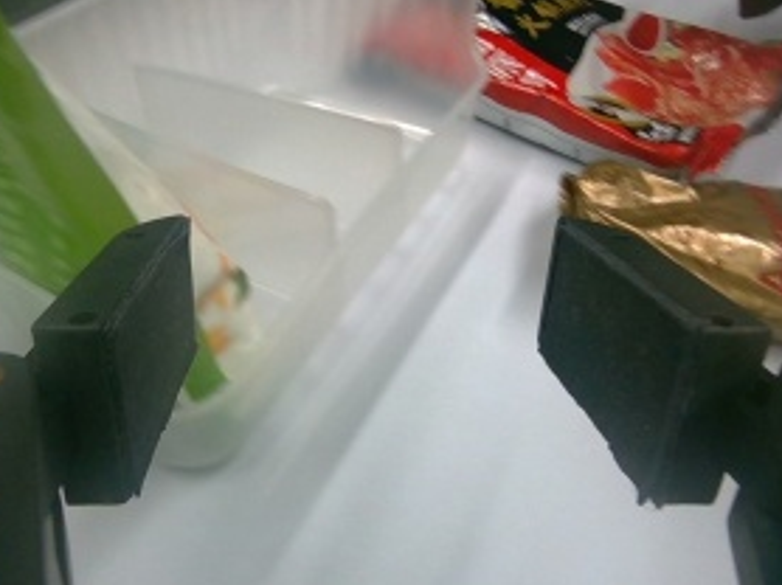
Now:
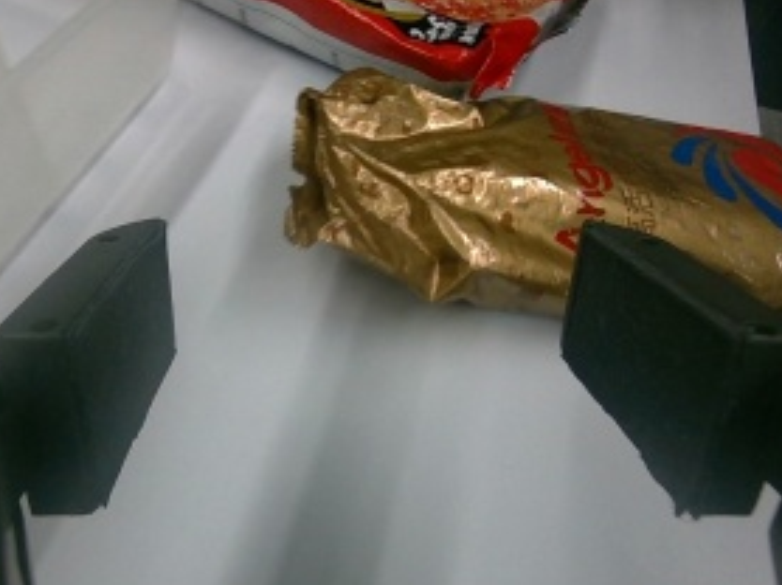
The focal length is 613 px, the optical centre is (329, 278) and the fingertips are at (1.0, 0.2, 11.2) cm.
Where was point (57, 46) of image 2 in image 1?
[423, 152]
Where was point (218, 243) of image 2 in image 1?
[498, 273]
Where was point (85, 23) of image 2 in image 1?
[437, 135]
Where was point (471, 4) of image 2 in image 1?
[685, 112]
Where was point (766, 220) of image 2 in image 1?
out of view
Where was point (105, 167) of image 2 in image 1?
[421, 221]
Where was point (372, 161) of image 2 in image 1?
[615, 220]
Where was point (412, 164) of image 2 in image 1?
[644, 223]
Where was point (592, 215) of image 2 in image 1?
out of view
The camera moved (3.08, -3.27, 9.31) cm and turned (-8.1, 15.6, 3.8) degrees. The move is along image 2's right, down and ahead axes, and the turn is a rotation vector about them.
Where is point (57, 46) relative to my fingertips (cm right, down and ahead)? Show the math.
In image 1: (423, 152)
Lens distortion: small
Corrected for the turn = (423, 152) rotated by (8.1, -15.6, -3.8) degrees = (243, 58)
Shift in x = 243 - 57 = 186 px
Pixels from centre = 243 - 329 = -86 px
Depth = (focal length × move right - pixels from centre × move ahead) / shift = (613 × 3.08 - (-86) × 9.31) / 186 = (1888.04 - (-800.66)) / 186 = 2688.7 / 186 = 14.5 cm
Right of the camera = (x - centre x) × depth / focal length = (57 - 329) × 14.5 / 613 = -6.4 cm
Down from the camera = (y - centre y) × depth / focal length = (46 - 278) × 14.5 / 613 = -5.5 cm
From the fingertips = (right, down, depth) - fingertips = (-6.4, -5.5, 14.5) - (1.0, 0.2, 11.2) = (-7.4, -5.7, 3.3) cm
Between the fingers? no
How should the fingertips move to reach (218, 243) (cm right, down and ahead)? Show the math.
In image 1: (498, 273)
Lens distortion: small
Corrected for the turn = (498, 273) rotated by (8.1, -15.6, -3.8) degrees = (324, 181)
Shift in x = 324 - 218 = 106 px
Pixels from centre = 324 - 329 = -5 px
Depth = (focal length × move right - pixels from centre × move ahead) / shift = (613 × 3.08 - (-5) × 9.31) / 106 = (1888.04 - (-46.55)) / 106 = 1934.59 / 106 = 18.3 cm
Right of the camera = (x - centre x) × depth / focal length = (218 - 329) × 18.3 / 613 = -3.3 cm
Down from the camera = (y - centre y) × depth / focal length = (243 - 278) × 18.3 / 613 = -1.0 cm
From the fingertips = (right, down, depth) - fingertips = (-3.3, -1.0, 18.3) - (1.0, 0.2, 11.2) = (-4.3, -1.2, 7.1) cm
Between the fingers? no
